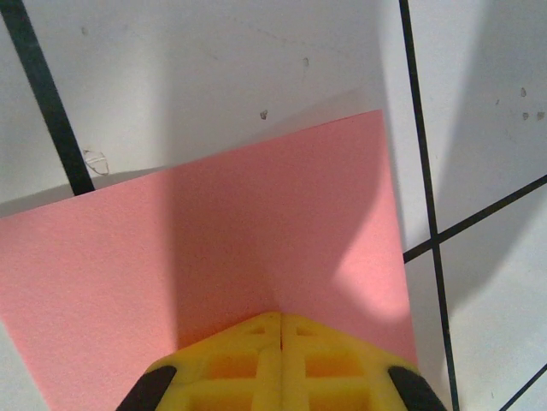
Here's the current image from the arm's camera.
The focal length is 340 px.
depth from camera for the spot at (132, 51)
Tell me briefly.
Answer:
Looking through the camera, the spot at (132, 51) is about 7.0 cm away.
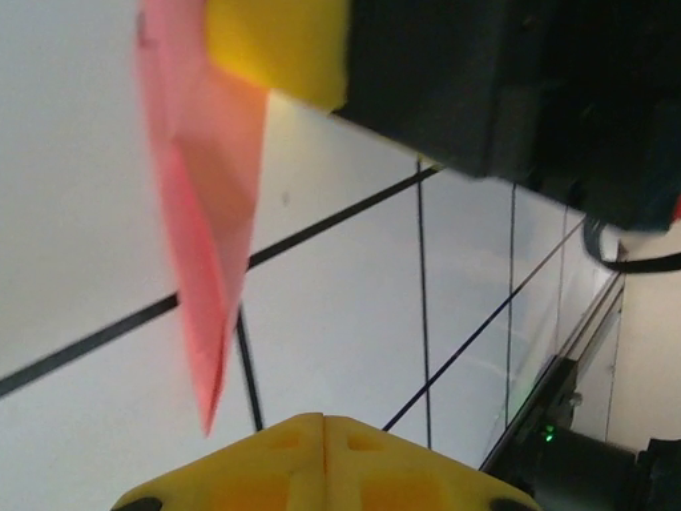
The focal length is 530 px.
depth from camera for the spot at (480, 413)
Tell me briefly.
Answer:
Looking through the camera, the spot at (480, 413) is about 31.6 cm away.
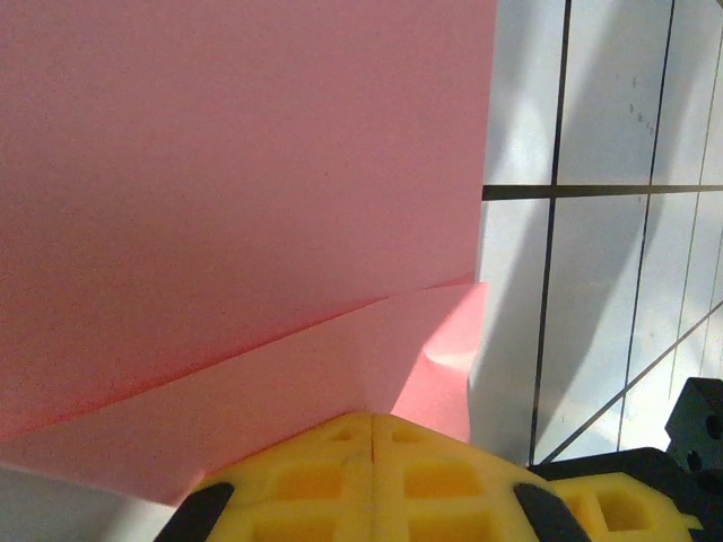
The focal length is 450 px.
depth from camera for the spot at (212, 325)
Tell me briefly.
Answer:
Looking through the camera, the spot at (212, 325) is about 6.8 cm away.
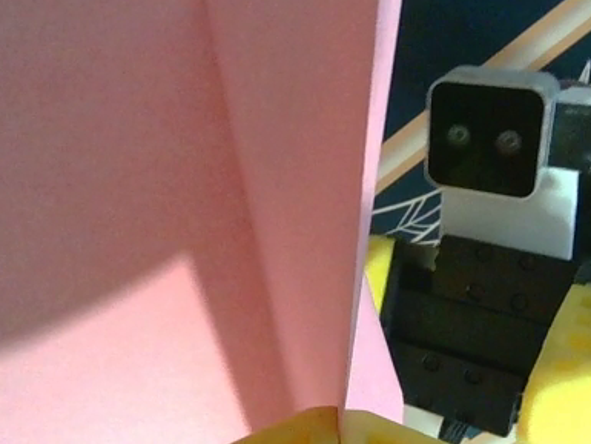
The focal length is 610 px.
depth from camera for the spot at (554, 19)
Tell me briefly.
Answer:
Looking through the camera, the spot at (554, 19) is about 63.2 cm away.
